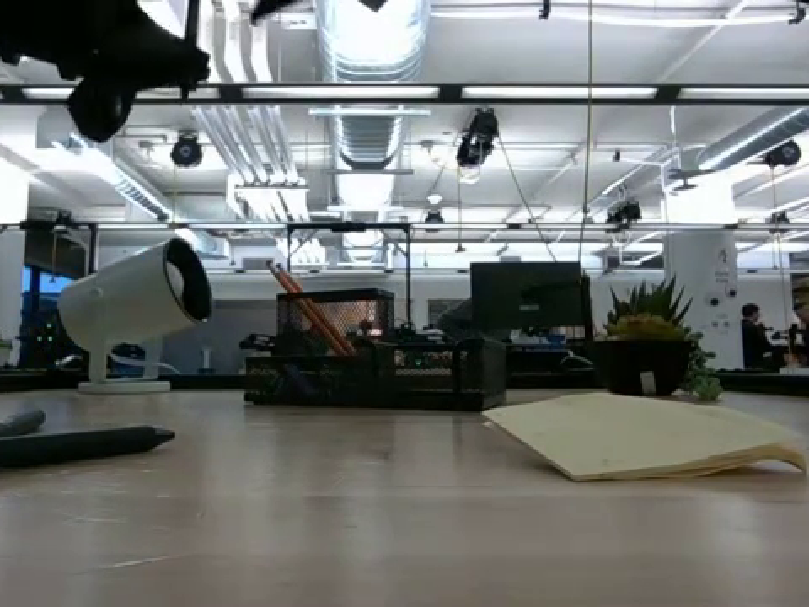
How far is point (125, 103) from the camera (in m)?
0.495
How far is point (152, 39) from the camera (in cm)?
40.1
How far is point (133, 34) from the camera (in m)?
0.398
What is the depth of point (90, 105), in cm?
45.1
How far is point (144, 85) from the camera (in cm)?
42.3
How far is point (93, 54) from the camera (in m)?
0.428
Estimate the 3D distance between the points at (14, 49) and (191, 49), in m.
0.126
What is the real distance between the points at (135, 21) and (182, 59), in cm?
4.2
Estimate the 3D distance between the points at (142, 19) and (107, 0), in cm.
3.0
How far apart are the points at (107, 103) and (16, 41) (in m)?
0.086
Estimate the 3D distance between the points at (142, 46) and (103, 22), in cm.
2.8
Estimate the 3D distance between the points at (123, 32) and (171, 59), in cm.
3.5
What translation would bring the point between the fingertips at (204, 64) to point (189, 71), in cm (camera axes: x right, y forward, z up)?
-1.1, -0.3, -0.7
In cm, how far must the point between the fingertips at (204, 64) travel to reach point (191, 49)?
1.4
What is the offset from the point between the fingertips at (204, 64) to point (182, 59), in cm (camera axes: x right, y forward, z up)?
-1.2, -1.5, -0.3
